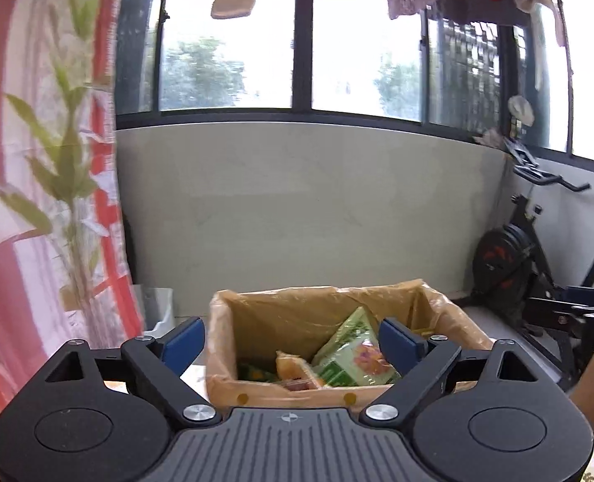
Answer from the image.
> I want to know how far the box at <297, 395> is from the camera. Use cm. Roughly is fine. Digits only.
23
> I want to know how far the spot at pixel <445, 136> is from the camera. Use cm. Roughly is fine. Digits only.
162
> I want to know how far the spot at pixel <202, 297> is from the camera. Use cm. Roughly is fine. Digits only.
153
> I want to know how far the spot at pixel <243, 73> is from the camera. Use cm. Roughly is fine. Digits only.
138
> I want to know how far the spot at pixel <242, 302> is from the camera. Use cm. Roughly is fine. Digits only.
40
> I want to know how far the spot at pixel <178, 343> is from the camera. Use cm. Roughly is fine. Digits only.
11
